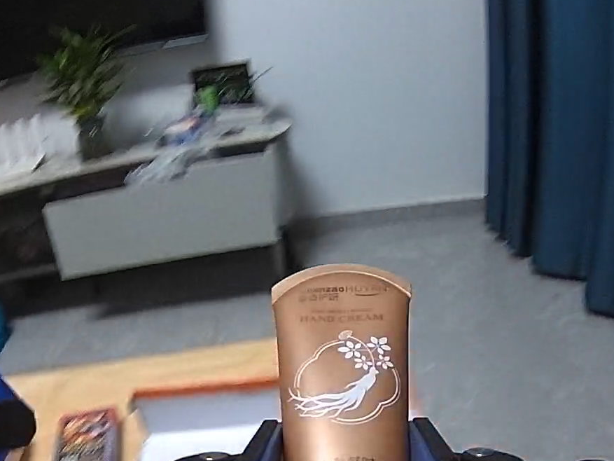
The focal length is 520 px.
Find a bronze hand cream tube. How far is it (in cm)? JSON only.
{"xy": [340, 317], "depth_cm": 16.3}
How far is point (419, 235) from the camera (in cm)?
183.0
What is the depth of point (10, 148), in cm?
145.6
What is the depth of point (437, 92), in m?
1.687
